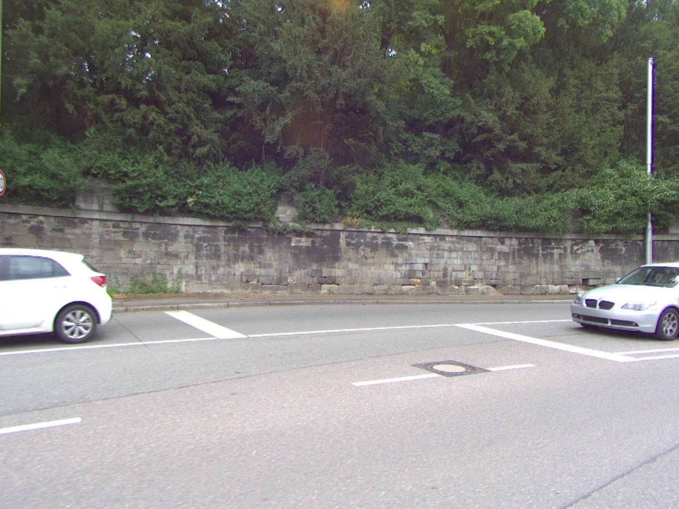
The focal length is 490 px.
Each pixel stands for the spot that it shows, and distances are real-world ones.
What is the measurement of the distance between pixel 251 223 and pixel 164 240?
8.74 feet

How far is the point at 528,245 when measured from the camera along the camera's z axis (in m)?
18.7

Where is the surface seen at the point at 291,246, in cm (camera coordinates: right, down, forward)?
(-156, -23, 1555)

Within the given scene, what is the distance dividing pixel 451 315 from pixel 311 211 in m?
5.93

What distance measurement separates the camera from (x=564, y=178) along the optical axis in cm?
1951

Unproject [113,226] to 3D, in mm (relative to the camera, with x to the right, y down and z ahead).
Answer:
(-6440, -773, 13461)

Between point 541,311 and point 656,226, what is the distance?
432 inches

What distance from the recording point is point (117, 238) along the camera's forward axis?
44.2 ft

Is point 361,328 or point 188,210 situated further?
point 188,210

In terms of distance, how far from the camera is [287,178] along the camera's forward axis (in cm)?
1520

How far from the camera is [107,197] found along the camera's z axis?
517 inches

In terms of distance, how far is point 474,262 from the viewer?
17.8 metres

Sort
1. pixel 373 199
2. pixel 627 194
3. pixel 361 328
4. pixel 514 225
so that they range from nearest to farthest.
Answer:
pixel 361 328 < pixel 373 199 < pixel 514 225 < pixel 627 194

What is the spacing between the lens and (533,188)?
19.7m

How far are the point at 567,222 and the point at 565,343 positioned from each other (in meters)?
11.6

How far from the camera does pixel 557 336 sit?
9586 mm

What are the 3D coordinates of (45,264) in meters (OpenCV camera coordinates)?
(-4.63, 0.15, 7.33)

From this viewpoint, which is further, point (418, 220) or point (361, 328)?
point (418, 220)

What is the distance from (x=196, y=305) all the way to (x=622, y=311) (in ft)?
30.0

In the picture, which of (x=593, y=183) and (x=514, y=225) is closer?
(x=514, y=225)

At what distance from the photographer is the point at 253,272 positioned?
1508cm

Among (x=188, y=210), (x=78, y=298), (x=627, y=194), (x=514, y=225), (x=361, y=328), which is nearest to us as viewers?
(x=78, y=298)

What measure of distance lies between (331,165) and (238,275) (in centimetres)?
516
